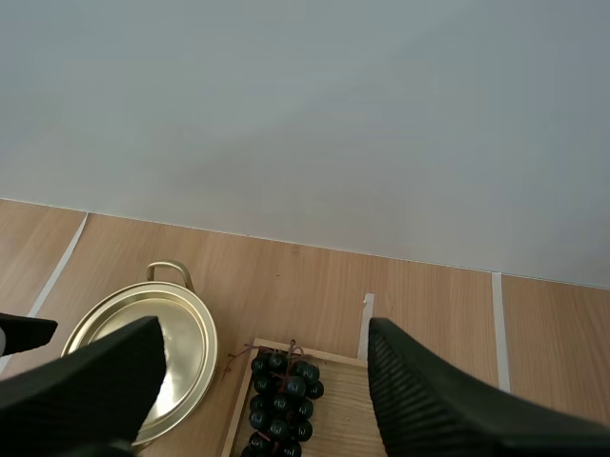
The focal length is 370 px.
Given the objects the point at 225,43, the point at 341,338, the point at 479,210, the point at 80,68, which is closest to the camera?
the point at 225,43

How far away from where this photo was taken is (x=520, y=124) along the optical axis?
0.980 ft

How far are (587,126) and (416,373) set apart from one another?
1.017 feet

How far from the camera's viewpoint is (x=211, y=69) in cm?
31.4

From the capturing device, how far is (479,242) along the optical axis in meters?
0.45

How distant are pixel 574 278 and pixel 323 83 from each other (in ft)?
1.37

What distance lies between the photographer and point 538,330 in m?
0.45

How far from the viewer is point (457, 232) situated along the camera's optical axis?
44.1 cm

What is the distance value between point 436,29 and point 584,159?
0.594ft

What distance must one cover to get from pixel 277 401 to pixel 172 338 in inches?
5.24

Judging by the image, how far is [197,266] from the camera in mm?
531

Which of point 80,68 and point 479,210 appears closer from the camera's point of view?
point 80,68

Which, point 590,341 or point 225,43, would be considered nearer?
point 225,43

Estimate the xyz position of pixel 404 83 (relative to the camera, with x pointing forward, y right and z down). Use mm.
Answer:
(289, 76, -117)

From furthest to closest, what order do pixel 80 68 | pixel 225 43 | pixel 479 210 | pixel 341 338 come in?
pixel 341 338, pixel 479 210, pixel 80 68, pixel 225 43

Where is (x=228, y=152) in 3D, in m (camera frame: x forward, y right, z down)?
(0.402, -0.086, -0.087)

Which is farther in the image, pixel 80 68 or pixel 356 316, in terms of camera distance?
pixel 356 316

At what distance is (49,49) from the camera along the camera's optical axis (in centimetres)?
32.9

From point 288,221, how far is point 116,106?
9.37 inches

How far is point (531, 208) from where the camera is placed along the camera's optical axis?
38.0 centimetres

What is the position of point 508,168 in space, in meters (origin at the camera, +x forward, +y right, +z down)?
(0.342, 0.187, -0.059)

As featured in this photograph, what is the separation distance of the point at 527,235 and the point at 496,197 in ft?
0.27

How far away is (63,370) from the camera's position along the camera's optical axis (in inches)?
2.94
